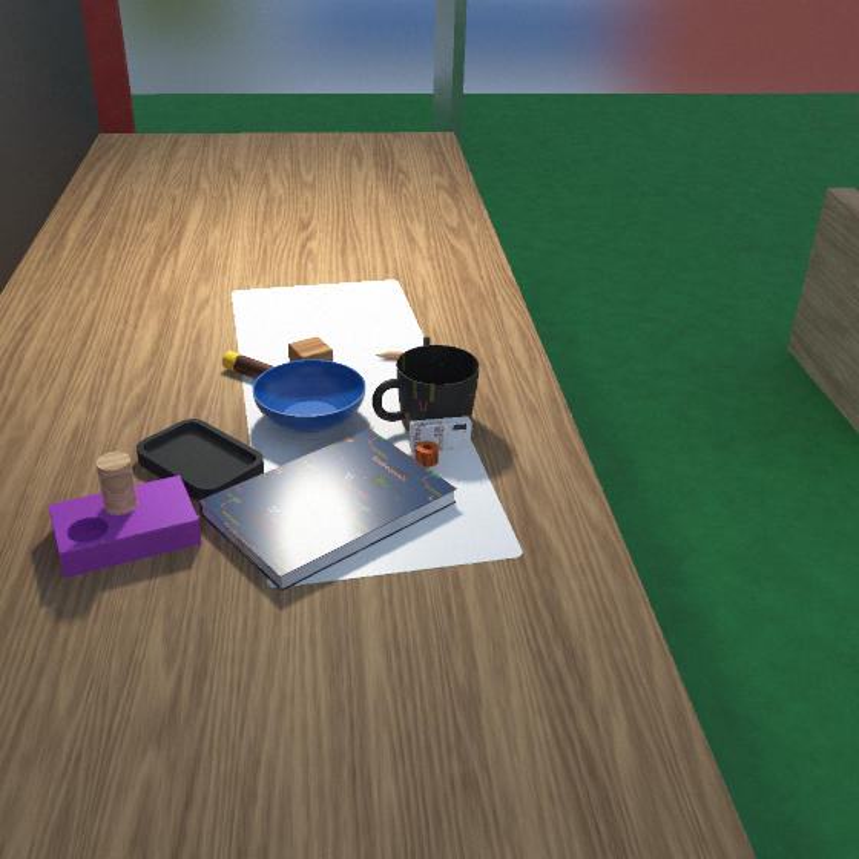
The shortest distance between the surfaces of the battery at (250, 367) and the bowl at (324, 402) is 3 cm.
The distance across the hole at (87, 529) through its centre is 3 cm.
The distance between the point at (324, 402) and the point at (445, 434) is 16 cm.
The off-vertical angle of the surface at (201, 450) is 90°.
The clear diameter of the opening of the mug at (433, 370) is 9 cm.
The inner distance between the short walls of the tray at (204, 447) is 11 cm.
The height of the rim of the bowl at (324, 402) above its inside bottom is 4 cm.
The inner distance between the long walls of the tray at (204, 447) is 7 cm.
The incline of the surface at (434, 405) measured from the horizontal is 85°.
